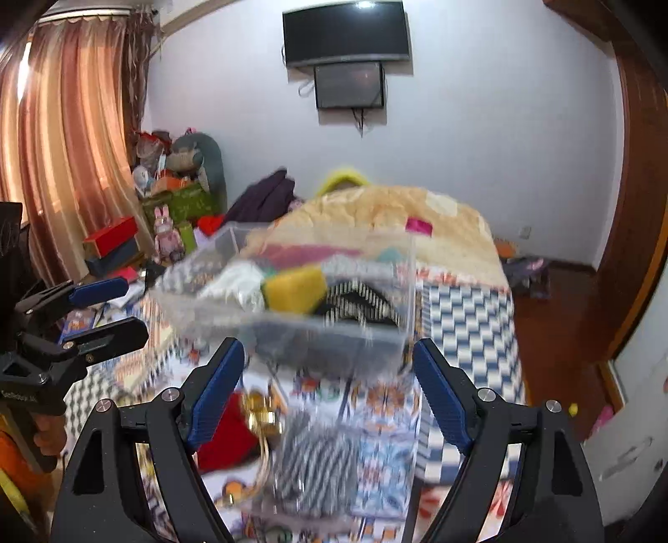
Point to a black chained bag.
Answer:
(359, 305)

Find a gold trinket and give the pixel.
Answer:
(261, 412)

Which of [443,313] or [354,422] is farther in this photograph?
[443,313]

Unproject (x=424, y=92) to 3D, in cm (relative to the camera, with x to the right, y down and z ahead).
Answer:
(56.9, -107.6, 114.2)

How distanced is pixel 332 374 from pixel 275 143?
5.511 feet

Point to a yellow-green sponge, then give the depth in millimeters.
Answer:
(297, 288), 216 millimeters

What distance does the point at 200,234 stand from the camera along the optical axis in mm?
1185

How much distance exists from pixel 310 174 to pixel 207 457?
5.499 ft

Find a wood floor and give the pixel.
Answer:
(551, 334)

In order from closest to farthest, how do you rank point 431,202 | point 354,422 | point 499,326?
point 354,422 < point 499,326 < point 431,202

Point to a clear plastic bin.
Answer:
[292,334]

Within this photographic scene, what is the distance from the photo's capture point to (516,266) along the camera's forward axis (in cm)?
115.8

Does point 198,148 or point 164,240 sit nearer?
point 164,240

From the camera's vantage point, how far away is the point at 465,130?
1.197 m

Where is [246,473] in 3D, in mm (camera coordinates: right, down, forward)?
(-62, 153, 152)

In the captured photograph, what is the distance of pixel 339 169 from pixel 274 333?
1539 millimetres

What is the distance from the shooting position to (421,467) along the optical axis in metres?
0.148

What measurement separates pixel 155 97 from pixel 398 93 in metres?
1.950

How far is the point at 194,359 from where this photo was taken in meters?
0.254

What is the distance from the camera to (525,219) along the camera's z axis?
4.468 ft

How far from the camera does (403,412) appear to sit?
7.51 inches

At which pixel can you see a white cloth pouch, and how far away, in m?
[238, 284], 0.254 m

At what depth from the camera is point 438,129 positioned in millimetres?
1249
